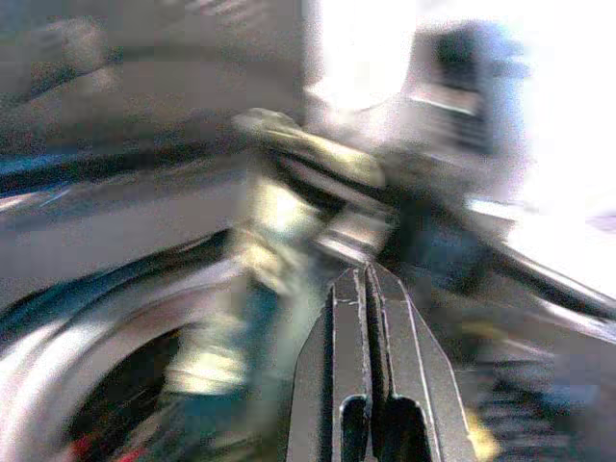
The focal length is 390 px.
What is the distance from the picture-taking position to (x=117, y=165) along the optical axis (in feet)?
1.064

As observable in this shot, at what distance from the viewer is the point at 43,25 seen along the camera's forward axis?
263mm

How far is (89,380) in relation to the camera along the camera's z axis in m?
0.385

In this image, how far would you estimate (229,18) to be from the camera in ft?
1.150

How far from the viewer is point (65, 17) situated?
270 mm

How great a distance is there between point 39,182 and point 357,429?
31.2 cm

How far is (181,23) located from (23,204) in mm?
188

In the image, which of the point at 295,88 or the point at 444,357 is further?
the point at 295,88

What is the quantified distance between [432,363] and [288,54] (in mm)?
393

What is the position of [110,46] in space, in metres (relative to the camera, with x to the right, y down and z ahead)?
(-0.153, -0.140, 0.296)

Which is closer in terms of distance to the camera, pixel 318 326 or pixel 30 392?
pixel 318 326

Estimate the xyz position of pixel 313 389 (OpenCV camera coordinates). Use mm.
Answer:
(0, 29, 70)

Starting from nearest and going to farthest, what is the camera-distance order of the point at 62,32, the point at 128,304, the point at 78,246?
the point at 62,32
the point at 78,246
the point at 128,304

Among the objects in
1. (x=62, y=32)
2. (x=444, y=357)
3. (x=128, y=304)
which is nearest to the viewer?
(x=444, y=357)

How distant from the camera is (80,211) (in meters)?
0.309

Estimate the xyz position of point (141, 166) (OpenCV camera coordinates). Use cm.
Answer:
(-14.7, -5.4, 33.6)

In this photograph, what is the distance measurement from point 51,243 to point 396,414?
32.6 centimetres

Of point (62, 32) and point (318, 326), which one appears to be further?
point (62, 32)

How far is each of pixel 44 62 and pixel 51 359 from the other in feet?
0.833

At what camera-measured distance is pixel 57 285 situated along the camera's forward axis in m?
0.338

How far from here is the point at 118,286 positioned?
1.265 ft

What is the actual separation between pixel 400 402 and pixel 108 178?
12.61 inches

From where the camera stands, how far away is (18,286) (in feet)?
1.015
